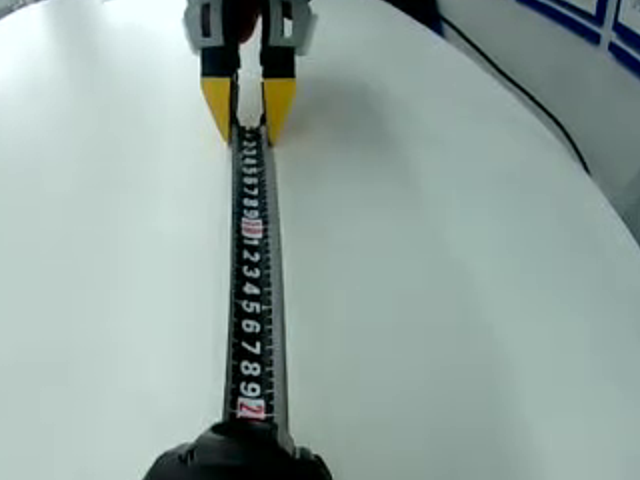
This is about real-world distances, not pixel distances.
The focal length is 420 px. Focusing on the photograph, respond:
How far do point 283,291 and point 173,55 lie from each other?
386 millimetres

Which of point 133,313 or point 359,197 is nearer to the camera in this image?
point 133,313

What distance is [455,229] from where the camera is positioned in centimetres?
24.3

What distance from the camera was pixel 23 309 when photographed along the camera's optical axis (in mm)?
180

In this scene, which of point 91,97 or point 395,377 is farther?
point 91,97

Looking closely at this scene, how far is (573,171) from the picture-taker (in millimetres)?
326

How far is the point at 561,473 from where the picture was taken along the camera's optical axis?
14.3cm

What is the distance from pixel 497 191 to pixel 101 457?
282 mm

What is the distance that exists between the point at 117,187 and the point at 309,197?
4.86 inches

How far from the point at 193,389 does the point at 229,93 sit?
0.194m

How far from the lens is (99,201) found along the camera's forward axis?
0.245m

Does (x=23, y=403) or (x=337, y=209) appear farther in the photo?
(x=337, y=209)

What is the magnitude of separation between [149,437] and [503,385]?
15.4 centimetres

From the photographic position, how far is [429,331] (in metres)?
0.189

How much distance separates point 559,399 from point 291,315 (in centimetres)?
13.5

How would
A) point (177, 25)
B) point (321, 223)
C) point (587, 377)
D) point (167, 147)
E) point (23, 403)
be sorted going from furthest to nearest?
1. point (177, 25)
2. point (167, 147)
3. point (321, 223)
4. point (587, 377)
5. point (23, 403)

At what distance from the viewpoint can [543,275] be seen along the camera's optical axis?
226 mm

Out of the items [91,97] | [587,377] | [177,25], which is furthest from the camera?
[177,25]

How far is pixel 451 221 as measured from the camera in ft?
0.816

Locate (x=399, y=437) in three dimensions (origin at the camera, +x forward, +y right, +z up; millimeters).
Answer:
(151, 33, -74)

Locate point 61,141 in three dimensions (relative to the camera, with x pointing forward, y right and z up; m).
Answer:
(0.308, -0.210, 0.097)

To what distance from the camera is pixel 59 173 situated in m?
0.271

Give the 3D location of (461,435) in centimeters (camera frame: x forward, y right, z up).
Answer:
(15.4, 6.0, -7.4)
